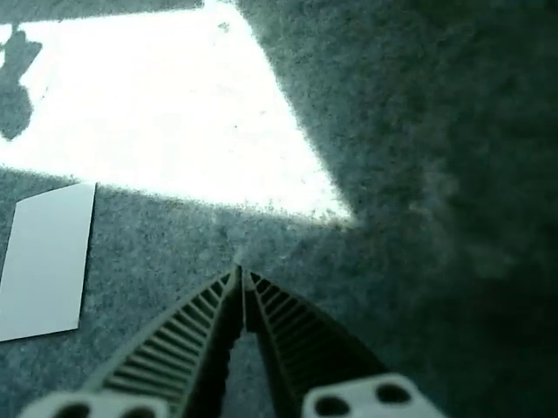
Where along the depth axis is the surface at <365, 280>, counting from the camera?
A. 157 cm B. 34 cm C. 73 cm D. 16 cm
Answer: D.
Figure out the depth difference between the white card at <47, 260> and the closer surface at <472, 201>
A. 5 cm B. 7 cm C. 11 cm
Answer: B.
What is the distance between the camera and the surface at <459, 394>?
A. 13 cm B. 7 cm
Answer: A.
the surface at <319, 236> further from lens than the surface at <501, 364>
A. No B. Yes
Answer: B.
Tell me the distance from the camera to the surface at <100, 245>.
A. 22 cm B. 38 cm
Answer: A.
